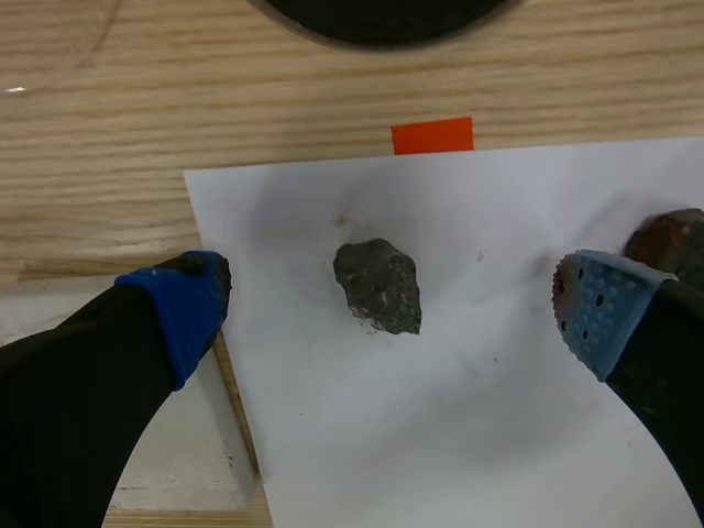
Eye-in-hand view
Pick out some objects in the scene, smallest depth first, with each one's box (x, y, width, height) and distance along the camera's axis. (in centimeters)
1. orange paper piece: [392, 118, 82, 37], 10.9 cm
2. dark gray rock: [333, 239, 88, 95], 11.1 cm
3. white paper sheet: [186, 139, 518, 389], 15.2 cm
4. white wooden board: [0, 277, 254, 233], 15.4 cm

